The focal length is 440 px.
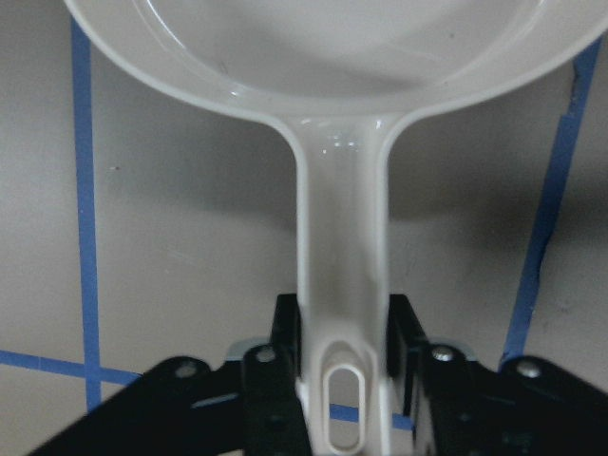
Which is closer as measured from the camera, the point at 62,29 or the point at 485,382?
the point at 485,382

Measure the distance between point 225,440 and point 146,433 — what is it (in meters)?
0.024

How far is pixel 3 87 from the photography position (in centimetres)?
23.1

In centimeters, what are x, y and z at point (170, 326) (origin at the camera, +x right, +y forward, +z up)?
(-7.7, 24.5, -5.5)

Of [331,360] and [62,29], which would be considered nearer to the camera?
[331,360]

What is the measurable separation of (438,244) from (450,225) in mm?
11

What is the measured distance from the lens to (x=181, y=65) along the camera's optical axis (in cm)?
17.7

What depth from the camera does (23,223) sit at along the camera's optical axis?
0.244 meters

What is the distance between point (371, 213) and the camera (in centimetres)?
15.1

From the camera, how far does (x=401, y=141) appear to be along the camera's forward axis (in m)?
0.214

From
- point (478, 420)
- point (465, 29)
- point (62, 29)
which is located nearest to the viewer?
point (478, 420)

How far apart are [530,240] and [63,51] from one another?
0.254 meters

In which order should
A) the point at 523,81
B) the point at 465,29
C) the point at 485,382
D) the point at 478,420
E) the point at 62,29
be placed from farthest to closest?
the point at 62,29
the point at 465,29
the point at 523,81
the point at 485,382
the point at 478,420

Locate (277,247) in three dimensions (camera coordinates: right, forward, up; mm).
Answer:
(-16, 230, -11)

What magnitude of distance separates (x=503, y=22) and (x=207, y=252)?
174 millimetres

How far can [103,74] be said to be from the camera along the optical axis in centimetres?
22.4

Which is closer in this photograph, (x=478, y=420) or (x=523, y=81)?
(x=478, y=420)

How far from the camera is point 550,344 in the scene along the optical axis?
0.735 ft

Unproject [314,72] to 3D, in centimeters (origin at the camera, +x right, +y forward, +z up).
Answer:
(0.3, 18.9, 6.6)

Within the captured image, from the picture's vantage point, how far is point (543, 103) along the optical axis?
205 mm

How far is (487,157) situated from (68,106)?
8.43 inches

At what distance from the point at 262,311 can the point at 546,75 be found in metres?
0.181

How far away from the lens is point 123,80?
0.733 feet
